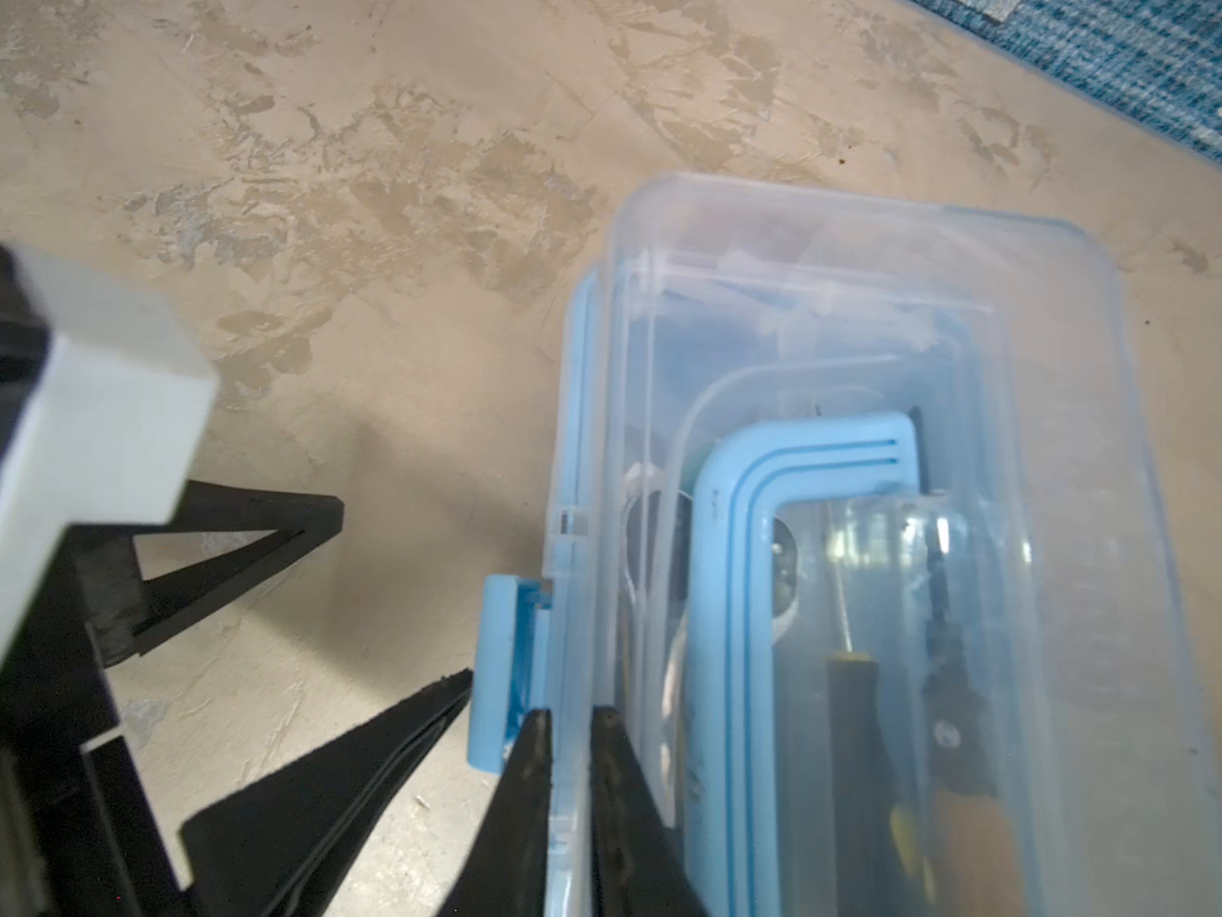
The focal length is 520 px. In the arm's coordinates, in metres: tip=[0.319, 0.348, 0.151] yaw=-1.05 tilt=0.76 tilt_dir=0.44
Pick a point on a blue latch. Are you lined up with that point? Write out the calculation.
Blue latch: pixel (502, 675)
Going straight down, the gripper lands at: (545, 672)
Gap right in the image ≈ -0.014 m
Gap up in the image ≈ 0.007 m
Image right, in the arm's axes = (cos(yaw), sin(yaw)) = (cos(-1.05), sin(-1.05)) = (0.498, -0.867)
Image up, in the arm's axes = (-sin(yaw), cos(yaw)) = (0.867, 0.498)
Move = gap right · image right + gap up · image up = -0.014 · (0.498, -0.867) + 0.007 · (0.867, 0.498) = (-0.001, 0.016) m
Target = tip + move = (0.319, 0.348) + (-0.001, 0.016) = (0.318, 0.364) m
Distance to move = √((-0.001)² + 0.016²) = 0.016 m
Lined up (within 0.02 m)? 0.016 < 0.02, so yes
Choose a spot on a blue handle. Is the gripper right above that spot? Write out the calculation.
Blue handle: pixel (761, 491)
Going straight down, the gripper lands at: (545, 672)
Gap right in the image ≈ 0.045 m
Gap up in the image ≈ 0.047 m
Image right, in the arm's axes = (cos(yaw), sin(yaw)) = (cos(-1.05), sin(-1.05)) = (0.498, -0.867)
Image up, in the arm's axes = (-sin(yaw), cos(yaw)) = (0.867, 0.498)
Move = gap right · image right + gap up · image up = 0.045 · (0.498, -0.867) + 0.047 · (0.867, 0.498) = (0.063, -0.016) m
Target = tip + move = (0.319, 0.348) + (0.063, -0.016) = (0.382, 0.332) m
Distance to move = √(0.063² + (-0.016)²) = 0.065 m
Lined up (within 0.02 m)? 0.065 ≥ 0.02, so no
